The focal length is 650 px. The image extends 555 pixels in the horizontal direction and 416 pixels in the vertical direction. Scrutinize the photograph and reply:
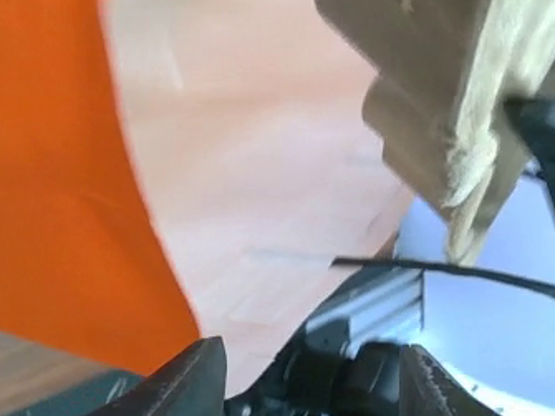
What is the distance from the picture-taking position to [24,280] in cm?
21.7

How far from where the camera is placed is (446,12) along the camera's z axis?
0.09m

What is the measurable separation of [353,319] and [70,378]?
374mm

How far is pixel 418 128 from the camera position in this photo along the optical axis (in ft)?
0.56

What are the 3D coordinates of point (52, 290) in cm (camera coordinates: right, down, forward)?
(-7.0, 2.6, 20.9)

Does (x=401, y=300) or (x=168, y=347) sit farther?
(x=401, y=300)

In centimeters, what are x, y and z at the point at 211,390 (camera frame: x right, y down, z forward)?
(-1.3, 3.8, 13.3)

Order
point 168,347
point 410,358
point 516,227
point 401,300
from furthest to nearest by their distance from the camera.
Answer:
point 401,300
point 516,227
point 168,347
point 410,358

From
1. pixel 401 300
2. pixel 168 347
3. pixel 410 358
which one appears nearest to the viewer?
pixel 410 358

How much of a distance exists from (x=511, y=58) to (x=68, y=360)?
395mm

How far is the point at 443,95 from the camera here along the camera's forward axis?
0.11 meters

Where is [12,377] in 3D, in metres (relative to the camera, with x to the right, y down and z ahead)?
(-0.167, 0.107, 0.420)

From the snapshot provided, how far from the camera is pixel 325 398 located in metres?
0.59

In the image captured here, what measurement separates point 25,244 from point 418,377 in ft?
0.46

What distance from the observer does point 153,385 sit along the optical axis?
11.4 centimetres

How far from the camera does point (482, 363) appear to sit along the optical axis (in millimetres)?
832

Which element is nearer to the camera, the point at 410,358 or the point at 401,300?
the point at 410,358

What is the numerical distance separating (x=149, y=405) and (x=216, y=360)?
0.117 feet

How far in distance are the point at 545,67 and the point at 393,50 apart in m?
0.06

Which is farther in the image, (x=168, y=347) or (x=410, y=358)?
(x=168, y=347)

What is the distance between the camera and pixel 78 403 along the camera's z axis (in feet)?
1.51

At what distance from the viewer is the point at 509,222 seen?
78.1cm

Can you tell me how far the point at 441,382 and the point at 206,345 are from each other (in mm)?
52
